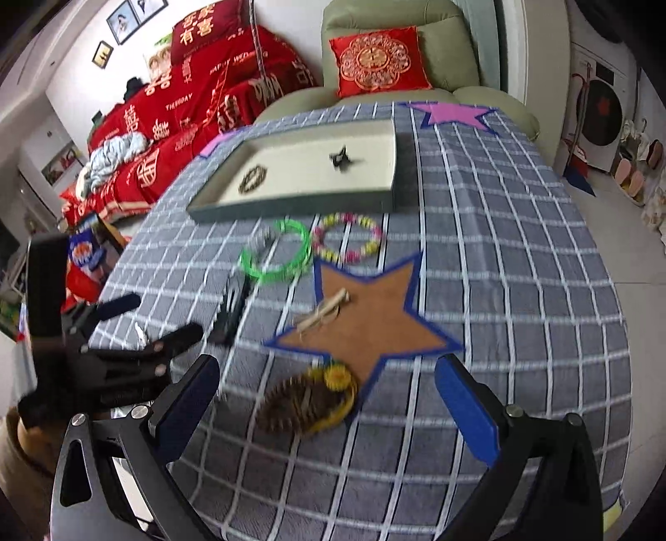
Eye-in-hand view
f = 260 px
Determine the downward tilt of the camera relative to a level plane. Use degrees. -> 52°
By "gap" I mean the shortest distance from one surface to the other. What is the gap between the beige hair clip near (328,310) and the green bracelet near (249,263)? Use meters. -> 0.05 meters
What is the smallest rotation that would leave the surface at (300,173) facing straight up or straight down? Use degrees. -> 1°
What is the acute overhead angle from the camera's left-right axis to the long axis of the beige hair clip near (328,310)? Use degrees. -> 34°
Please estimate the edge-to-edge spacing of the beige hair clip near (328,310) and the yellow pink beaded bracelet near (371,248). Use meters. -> 0.04 meters
